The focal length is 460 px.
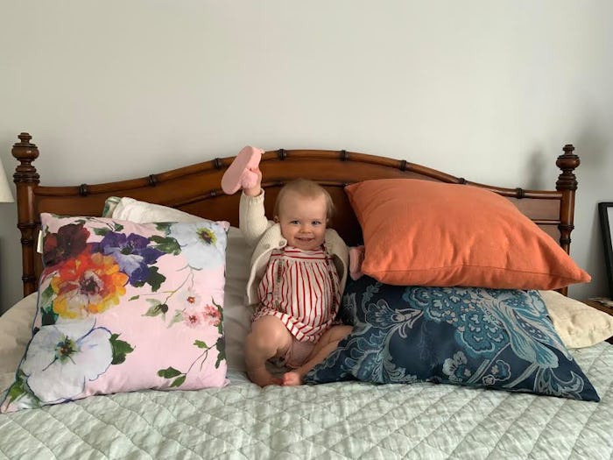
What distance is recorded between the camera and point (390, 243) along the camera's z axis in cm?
110

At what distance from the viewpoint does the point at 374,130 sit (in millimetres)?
1667

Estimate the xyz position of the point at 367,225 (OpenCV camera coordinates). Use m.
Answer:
(0.16, -0.01, 1.22)

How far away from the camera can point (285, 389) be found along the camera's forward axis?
0.97 m

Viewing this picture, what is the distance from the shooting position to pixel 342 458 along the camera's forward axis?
70 centimetres

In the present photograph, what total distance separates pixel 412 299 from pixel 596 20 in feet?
4.67

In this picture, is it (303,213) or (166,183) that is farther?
(166,183)

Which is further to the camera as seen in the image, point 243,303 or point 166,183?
point 166,183

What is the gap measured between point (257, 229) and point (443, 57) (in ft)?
3.14

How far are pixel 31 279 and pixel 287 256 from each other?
34.4 inches

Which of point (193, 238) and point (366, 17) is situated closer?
point (193, 238)

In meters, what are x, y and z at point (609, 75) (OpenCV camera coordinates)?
(1.16, -0.59, 1.76)

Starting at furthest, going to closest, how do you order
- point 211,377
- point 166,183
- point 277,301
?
point 166,183 → point 277,301 → point 211,377

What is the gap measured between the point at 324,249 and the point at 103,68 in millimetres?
990

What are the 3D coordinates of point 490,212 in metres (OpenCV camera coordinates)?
(0.47, -0.04, 1.18)

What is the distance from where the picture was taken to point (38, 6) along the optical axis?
5.05 ft

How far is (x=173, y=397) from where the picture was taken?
91 centimetres

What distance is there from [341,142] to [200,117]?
0.51 metres

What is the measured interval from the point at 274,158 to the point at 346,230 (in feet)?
1.13

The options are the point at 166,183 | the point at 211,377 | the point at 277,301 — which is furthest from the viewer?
the point at 166,183

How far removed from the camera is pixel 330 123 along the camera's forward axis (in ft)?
5.41

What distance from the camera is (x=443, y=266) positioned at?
1.07m

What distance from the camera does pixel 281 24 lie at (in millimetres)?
1593
